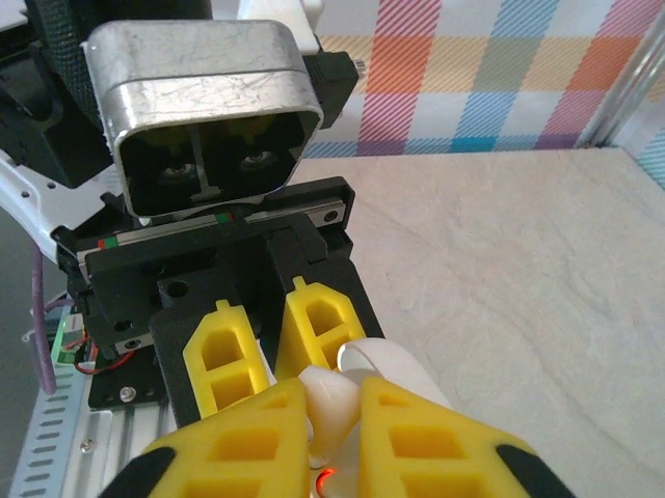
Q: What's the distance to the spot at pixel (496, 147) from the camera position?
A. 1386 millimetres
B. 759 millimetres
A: B
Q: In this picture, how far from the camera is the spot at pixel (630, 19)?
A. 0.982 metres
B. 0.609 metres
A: B
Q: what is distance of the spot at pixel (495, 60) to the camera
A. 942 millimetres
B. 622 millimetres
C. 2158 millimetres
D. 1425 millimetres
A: B
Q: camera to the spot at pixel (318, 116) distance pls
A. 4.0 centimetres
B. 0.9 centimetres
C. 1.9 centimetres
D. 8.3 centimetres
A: D
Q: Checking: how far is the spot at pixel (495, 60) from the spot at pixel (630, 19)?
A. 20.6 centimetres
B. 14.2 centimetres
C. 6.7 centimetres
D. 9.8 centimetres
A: A
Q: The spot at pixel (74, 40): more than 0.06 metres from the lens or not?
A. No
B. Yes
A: B
